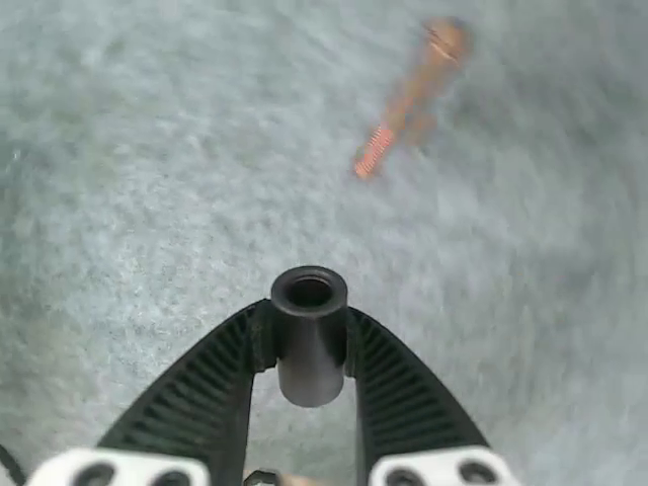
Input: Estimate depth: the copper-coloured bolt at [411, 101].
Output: The camera is 21.4 cm from the copper-coloured bolt at [411, 101].
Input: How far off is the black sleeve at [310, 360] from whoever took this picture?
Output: I'd say 12.3 cm.
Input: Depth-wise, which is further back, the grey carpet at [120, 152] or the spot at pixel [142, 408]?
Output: The grey carpet at [120, 152] is the more distant one.
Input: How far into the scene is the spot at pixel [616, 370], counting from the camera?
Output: Depth: 26.0 cm.
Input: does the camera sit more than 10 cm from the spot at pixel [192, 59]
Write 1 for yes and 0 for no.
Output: 1
